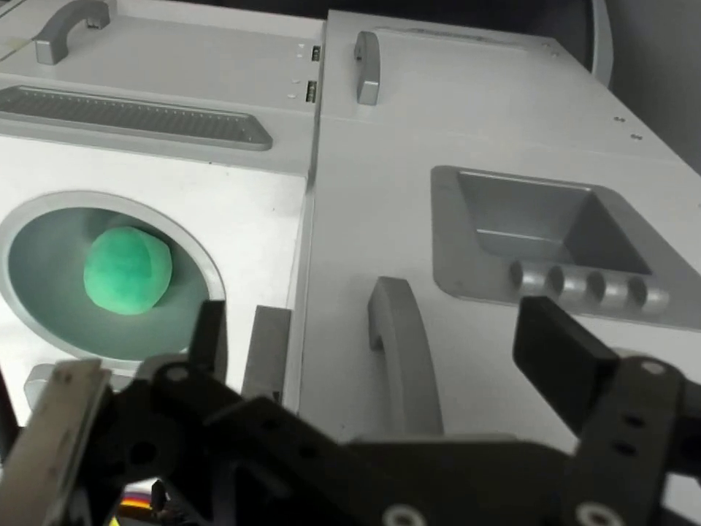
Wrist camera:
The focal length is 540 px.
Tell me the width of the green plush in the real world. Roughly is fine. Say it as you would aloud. sixty-one millimetres
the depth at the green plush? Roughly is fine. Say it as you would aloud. three hundred seventy-nine millimetres
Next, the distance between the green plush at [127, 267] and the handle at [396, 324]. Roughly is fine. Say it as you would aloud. two hundred forty-two millimetres
